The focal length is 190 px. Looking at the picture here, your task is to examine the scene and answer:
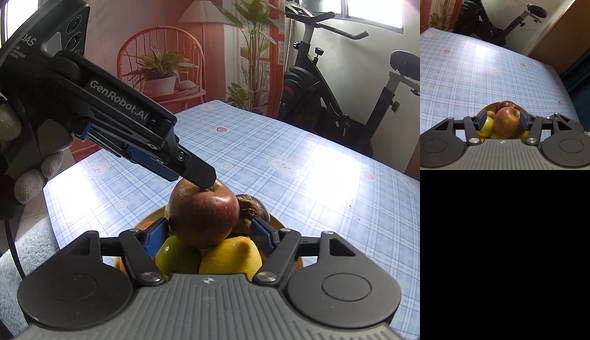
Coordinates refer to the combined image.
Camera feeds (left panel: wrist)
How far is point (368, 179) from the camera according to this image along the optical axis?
28.5 cm

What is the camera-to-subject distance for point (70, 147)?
785 mm

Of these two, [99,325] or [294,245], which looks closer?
[99,325]

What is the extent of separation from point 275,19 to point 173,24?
0.566 metres

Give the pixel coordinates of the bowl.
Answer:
(274,222)

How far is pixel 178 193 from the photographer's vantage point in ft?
0.415

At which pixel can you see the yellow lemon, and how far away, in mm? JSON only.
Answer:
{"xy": [231, 257], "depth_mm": 135}

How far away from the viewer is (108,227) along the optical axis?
0.815ft

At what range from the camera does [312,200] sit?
0.263 meters

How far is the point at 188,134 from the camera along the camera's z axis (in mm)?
446

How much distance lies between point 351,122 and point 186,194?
3.345 feet

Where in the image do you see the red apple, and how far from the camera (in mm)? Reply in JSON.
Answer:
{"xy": [203, 213], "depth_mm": 116}

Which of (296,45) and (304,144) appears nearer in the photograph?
(304,144)

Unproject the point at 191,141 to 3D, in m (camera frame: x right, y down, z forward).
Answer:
(-0.031, -0.069, 0.421)

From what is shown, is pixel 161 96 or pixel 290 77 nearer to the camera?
pixel 161 96

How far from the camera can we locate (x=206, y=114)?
1.770ft

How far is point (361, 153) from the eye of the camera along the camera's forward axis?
2.505 ft

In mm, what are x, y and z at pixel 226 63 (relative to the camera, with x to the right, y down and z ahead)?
(105, -551, 869)

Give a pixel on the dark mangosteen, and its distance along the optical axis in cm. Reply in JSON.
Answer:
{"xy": [253, 209], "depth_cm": 18.3}

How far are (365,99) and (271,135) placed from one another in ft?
3.249

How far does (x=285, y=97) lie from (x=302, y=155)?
956 millimetres
